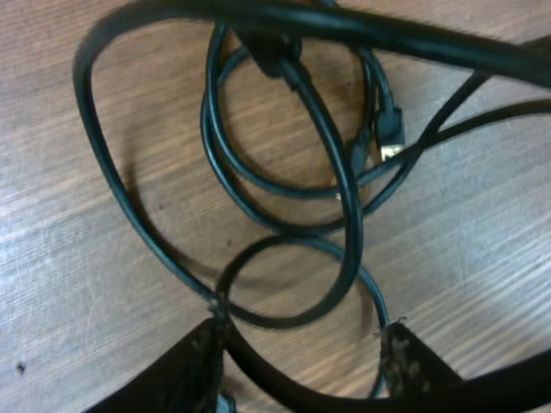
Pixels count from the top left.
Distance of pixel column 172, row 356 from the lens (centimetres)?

7.3

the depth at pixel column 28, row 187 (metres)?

0.169

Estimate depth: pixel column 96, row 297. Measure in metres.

0.179

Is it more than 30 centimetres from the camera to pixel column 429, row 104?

no

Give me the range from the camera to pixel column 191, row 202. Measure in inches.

7.3

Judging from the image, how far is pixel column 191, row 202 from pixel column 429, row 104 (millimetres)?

144

